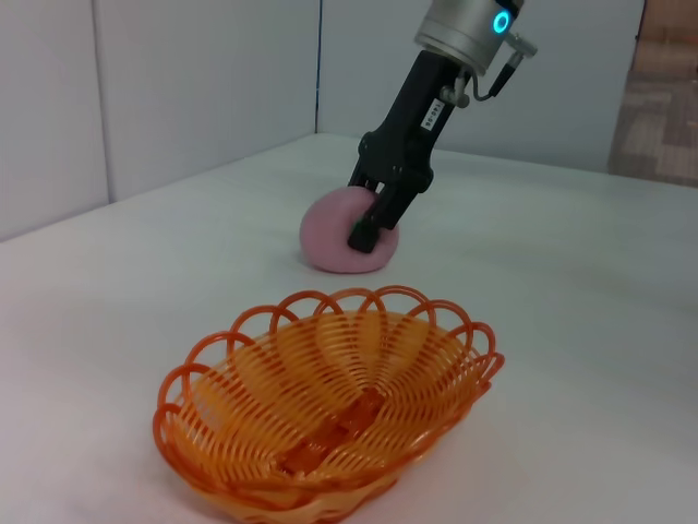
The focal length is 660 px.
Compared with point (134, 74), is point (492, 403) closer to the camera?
Yes.
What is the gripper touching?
A rounded pink object
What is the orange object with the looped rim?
It is a woven basket.
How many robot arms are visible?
There is one robot arm visible.
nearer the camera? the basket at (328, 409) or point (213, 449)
Point (213, 449).
